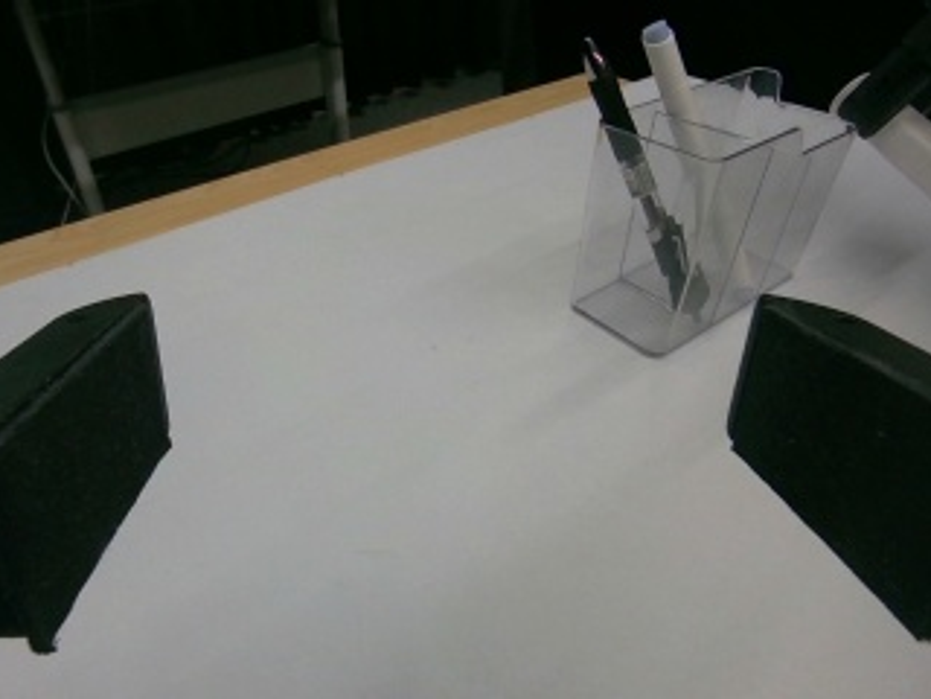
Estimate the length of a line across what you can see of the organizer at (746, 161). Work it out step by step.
True size ≈ 16.3 cm
Opposite edges: (632, 344), (755, 70)
Size in pixels = √((755 − 632)² + (344 − 70)²) = 300 px
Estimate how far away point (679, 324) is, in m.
0.303
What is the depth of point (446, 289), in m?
0.362
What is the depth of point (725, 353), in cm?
31.0
